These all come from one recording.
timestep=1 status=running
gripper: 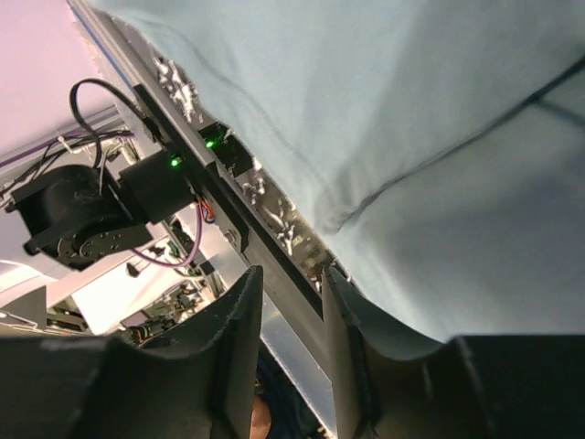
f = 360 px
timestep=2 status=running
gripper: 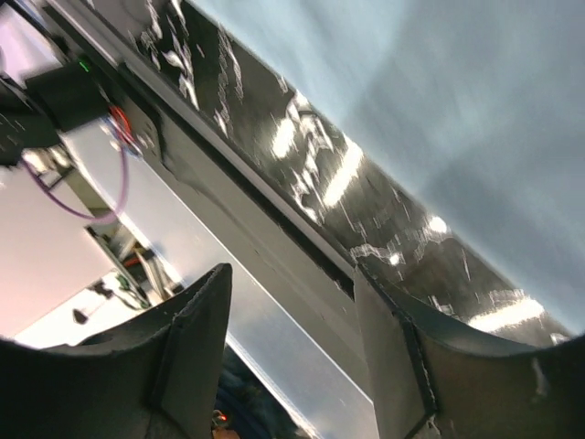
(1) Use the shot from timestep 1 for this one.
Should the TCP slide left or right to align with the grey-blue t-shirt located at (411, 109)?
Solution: right
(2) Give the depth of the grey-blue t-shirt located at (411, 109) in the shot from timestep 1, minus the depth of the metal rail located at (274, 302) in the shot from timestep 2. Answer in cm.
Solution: -30.4
